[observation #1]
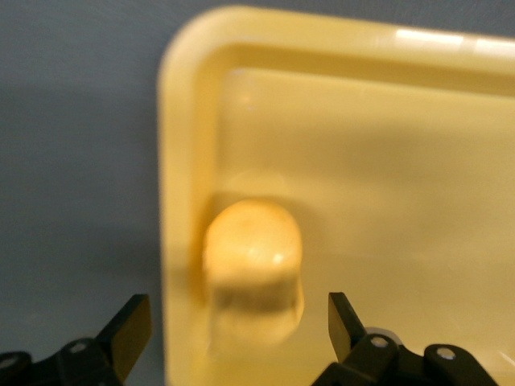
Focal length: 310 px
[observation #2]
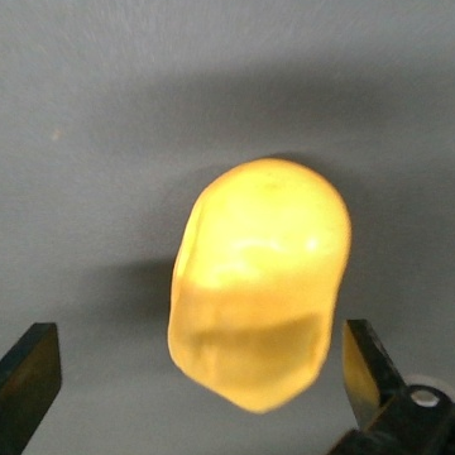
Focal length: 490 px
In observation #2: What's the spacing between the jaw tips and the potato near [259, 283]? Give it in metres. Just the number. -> 0.031
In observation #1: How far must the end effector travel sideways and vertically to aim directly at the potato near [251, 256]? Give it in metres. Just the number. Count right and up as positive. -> [0.006, 0.031]
